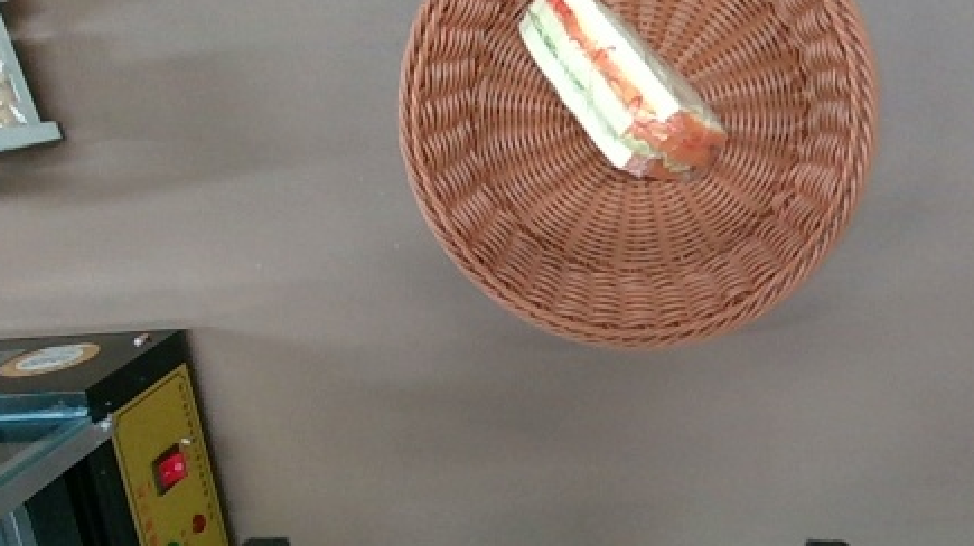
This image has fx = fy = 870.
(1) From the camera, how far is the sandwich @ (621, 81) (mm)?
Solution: roughly 473 millimetres
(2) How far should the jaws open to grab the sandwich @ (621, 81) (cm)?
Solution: roughly 5.7 centimetres
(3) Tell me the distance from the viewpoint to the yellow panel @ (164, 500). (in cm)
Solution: roughly 60.0 centimetres
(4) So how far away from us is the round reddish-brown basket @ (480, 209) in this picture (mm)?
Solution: roughly 584 millimetres
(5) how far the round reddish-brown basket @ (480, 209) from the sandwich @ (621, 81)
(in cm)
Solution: roughly 15.8 centimetres
